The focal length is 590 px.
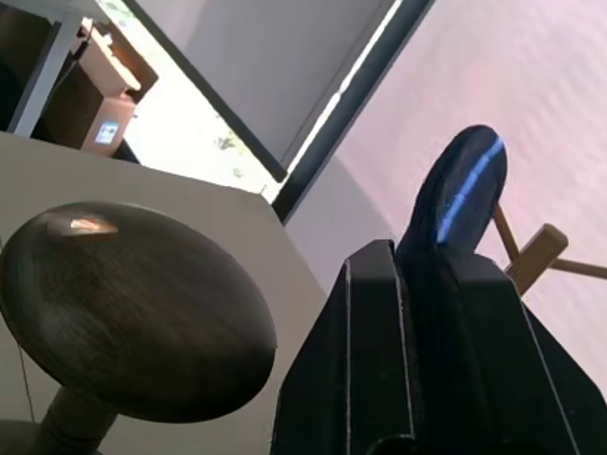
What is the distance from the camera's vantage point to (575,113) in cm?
85.6

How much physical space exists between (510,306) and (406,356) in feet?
0.054

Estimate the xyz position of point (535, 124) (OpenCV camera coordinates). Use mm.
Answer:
(360, -159, 891)

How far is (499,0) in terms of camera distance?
936mm

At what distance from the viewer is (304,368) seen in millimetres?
69

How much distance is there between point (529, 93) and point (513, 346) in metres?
0.923

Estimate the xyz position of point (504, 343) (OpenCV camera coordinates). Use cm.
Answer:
(2.3, 1.3, 6.6)

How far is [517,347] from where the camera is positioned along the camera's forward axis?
6.6 centimetres

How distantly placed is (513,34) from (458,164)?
925mm

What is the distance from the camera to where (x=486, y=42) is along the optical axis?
0.948m

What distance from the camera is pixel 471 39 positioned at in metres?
0.965

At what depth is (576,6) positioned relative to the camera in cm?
86.0

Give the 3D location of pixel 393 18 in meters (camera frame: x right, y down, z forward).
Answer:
(0.165, -0.383, 1.061)

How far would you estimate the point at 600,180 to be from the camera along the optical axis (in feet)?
2.720

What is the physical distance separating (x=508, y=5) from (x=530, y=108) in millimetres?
177

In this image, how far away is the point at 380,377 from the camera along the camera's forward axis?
0.204 ft
